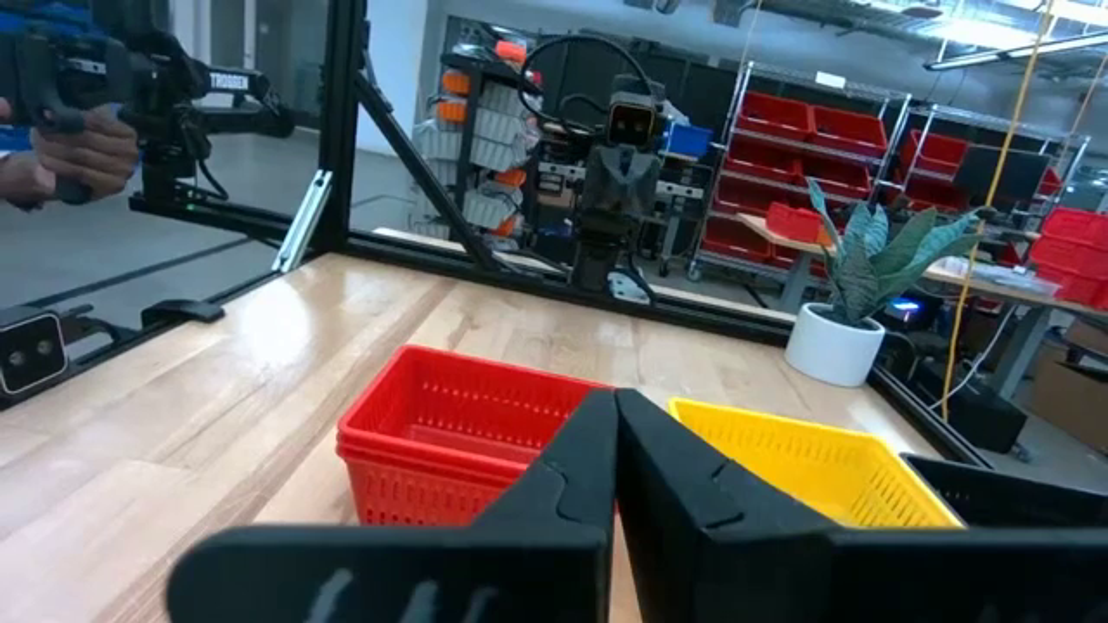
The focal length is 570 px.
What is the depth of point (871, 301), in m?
0.647
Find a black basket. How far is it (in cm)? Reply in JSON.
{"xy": [998, 500], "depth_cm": 38.2}
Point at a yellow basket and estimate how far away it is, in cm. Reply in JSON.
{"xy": [833, 466], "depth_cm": 37.9}
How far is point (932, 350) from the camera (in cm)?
316.0
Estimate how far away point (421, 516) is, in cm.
29.6
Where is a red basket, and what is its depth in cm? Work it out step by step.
Location: (849, 130)
Edges: (816, 125), (885, 139)
Span in pixels = sqrt((885 - 816)^2 + (139 - 125)^2) = 70 px
Physical span: about 42.8 cm
Depth = focal length * physical span / span in pixels = 570 * 42.8 / 70 = 348.5 cm
